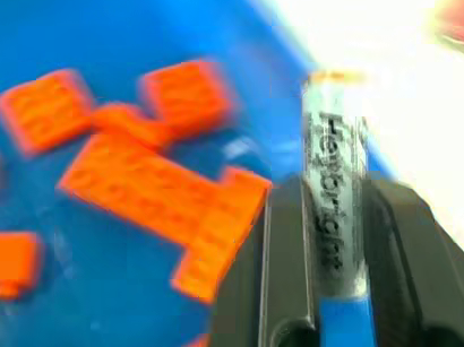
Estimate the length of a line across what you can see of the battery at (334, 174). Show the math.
True size: about 4.7 cm
Edge pixels: (333, 71), (337, 297)
Size in pixels = sqrt((337 - 333)^2 + (297 - 71)^2) = 226 px
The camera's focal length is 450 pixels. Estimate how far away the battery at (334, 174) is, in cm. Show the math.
Distance from the camera = focal length * true size / size in pixels = 450 * 4.7 / 226 = 9.4 cm
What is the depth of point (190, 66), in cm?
21.9
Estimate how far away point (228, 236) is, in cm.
18.6
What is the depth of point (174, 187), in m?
0.192
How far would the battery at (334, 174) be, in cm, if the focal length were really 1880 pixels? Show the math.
Distance from the camera = focal length * true size / size in pixels = 1880 * 4.7 / 226 = 39.1 cm
